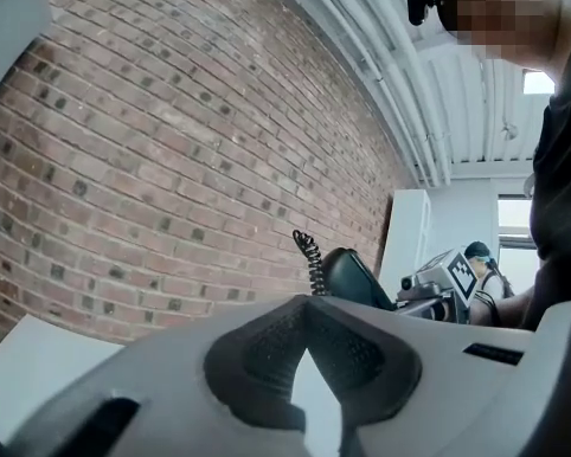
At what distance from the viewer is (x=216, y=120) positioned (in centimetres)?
52.7

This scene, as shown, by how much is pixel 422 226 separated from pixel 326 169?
3.126ft

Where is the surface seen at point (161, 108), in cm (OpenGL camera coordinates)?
(-38.5, 34.8, -41.7)

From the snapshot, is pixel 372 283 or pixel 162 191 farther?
pixel 162 191

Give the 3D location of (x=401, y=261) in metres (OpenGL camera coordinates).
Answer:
(0.873, -0.269, -1.212)

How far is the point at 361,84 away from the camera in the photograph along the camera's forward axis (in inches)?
42.08

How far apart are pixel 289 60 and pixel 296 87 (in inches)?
5.80

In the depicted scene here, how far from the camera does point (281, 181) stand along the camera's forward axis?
72.4cm

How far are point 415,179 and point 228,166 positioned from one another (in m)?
2.605

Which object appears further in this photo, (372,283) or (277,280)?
(277,280)

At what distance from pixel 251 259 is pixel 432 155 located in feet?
7.206

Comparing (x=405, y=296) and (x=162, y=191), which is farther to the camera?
(x=162, y=191)

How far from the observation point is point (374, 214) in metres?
1.296

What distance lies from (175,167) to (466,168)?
3.230 m

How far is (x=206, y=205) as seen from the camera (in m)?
0.556

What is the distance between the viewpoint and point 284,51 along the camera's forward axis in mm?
629

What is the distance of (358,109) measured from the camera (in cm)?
104.9

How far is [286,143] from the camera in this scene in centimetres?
71.4

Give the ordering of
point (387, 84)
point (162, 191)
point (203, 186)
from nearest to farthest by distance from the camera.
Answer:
point (162, 191)
point (203, 186)
point (387, 84)

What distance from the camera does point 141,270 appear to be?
45.6cm

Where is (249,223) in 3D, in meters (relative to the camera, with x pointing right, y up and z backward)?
(-0.134, 0.019, -0.660)

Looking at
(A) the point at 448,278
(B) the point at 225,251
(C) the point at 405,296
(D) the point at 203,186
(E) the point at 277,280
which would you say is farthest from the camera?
(E) the point at 277,280

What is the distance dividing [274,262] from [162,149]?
0.569 metres
